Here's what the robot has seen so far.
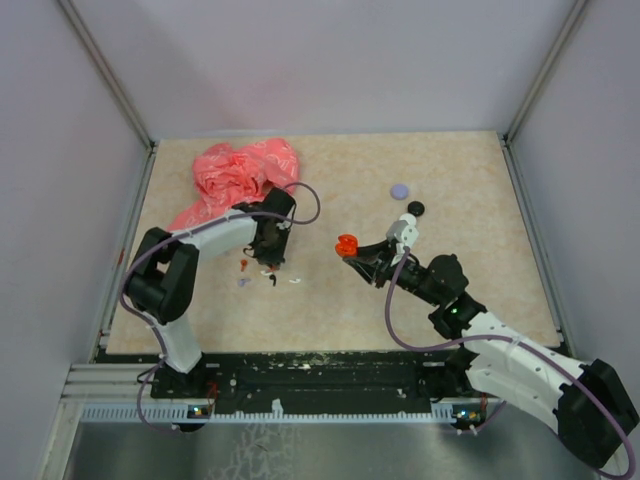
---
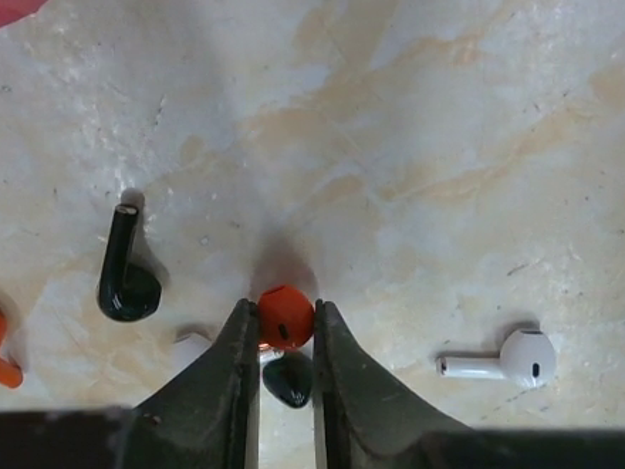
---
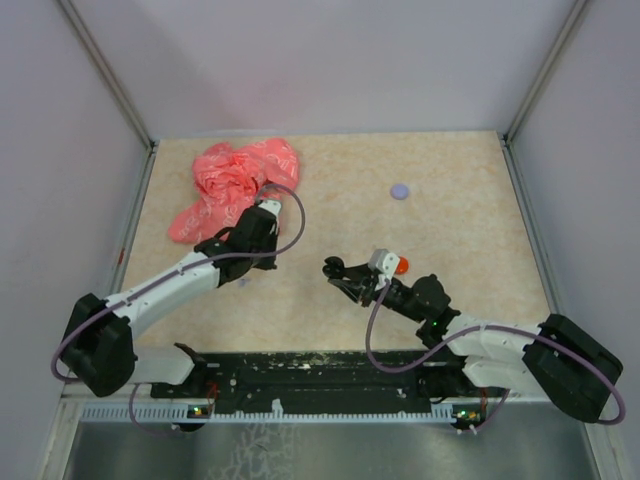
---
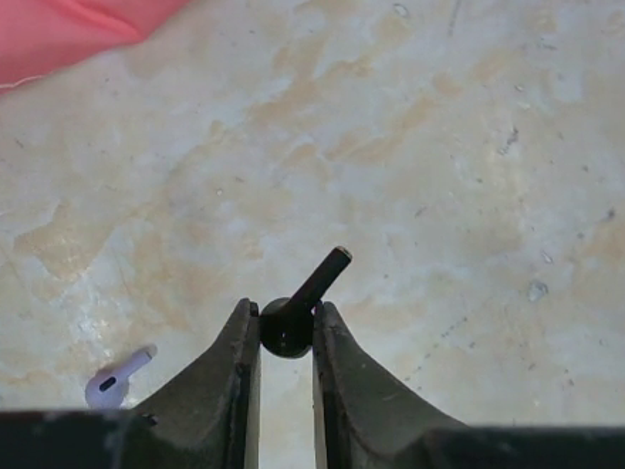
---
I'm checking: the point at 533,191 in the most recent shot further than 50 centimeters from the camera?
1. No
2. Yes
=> 1
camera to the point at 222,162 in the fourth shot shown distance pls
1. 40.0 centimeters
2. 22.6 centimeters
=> 2
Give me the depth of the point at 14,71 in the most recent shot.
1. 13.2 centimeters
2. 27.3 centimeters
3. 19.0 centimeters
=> 3
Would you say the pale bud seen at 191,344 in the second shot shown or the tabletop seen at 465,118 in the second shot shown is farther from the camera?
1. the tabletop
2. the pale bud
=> 2
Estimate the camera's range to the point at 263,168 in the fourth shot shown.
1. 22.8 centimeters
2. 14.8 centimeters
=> 1
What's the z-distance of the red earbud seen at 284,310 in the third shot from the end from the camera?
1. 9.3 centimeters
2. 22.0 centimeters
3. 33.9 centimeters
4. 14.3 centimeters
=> 4
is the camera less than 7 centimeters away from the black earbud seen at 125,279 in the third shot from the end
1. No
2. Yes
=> 1
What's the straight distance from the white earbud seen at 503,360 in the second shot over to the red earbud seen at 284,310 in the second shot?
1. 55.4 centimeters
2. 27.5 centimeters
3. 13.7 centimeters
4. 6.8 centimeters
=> 4
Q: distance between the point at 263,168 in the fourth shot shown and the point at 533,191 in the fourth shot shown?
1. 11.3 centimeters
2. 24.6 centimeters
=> 1
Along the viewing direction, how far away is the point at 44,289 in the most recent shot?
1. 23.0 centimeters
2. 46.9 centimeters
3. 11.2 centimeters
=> 1
